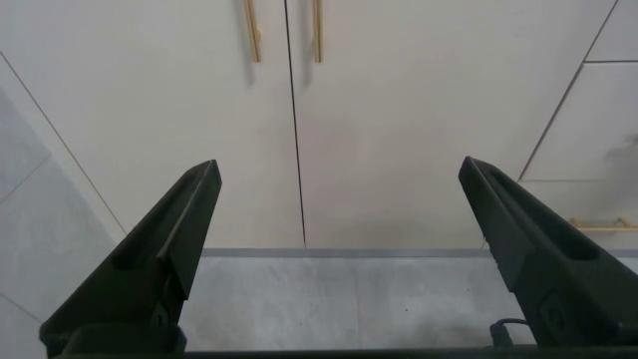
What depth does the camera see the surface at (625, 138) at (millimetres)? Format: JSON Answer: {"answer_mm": 515}
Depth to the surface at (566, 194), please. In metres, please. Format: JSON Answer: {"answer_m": 0.604}
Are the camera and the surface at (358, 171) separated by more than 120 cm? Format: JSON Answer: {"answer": false}
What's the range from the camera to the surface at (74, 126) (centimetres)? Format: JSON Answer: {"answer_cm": 51.4}
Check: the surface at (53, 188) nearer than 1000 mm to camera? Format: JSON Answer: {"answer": true}
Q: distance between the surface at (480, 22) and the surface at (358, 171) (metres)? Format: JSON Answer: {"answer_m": 0.278}
